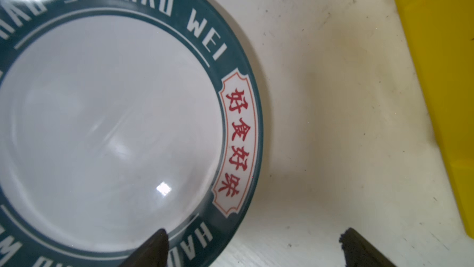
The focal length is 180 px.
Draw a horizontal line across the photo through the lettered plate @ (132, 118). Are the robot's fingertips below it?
Yes

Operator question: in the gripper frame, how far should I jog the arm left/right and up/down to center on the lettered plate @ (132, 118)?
7.6 cm to the left, 4.6 cm up

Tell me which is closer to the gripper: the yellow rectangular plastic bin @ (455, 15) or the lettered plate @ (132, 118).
The lettered plate

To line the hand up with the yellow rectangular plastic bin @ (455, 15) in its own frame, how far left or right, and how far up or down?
10.8 cm to the right, 9.8 cm up

